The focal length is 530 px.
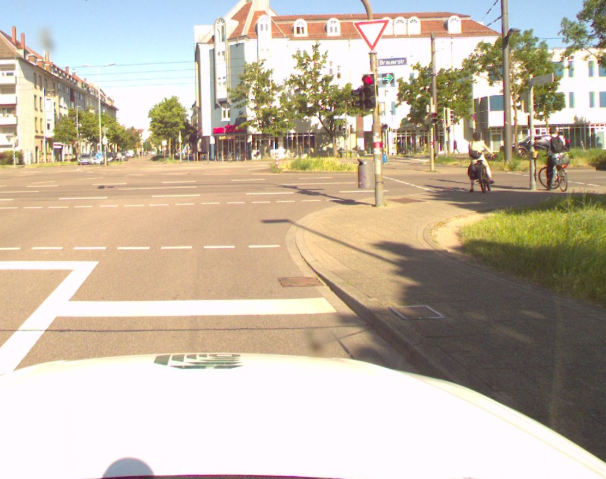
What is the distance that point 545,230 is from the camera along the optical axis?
27.6 ft

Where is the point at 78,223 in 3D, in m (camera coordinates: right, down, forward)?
(-4.72, -0.25, 10.49)

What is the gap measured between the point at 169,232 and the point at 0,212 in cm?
566

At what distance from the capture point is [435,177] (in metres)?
22.7

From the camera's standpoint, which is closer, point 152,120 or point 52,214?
point 52,214

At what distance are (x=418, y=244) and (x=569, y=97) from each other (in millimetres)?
51217

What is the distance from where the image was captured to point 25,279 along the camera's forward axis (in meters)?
6.03

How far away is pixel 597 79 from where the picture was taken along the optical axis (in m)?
62.8

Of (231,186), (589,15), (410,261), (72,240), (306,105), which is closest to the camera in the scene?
(410,261)

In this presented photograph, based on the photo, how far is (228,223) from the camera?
430 inches

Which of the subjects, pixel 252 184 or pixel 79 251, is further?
pixel 252 184

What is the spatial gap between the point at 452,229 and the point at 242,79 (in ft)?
145

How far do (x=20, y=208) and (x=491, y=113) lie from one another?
46509mm

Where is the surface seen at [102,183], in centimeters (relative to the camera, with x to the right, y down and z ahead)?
(-887, -232, 2210)

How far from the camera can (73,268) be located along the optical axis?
22.1 feet

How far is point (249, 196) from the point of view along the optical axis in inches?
633

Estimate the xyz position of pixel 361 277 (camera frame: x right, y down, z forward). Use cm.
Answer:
(60, 41, 647)

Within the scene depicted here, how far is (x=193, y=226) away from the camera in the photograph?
10.5 meters

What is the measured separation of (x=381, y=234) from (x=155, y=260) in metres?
3.98

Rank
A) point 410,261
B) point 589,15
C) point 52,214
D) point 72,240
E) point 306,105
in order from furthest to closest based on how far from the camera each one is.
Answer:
point 306,105
point 589,15
point 52,214
point 72,240
point 410,261

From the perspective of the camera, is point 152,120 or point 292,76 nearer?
point 292,76

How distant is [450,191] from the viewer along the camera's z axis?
17190 mm

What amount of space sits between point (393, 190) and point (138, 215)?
29.4 ft
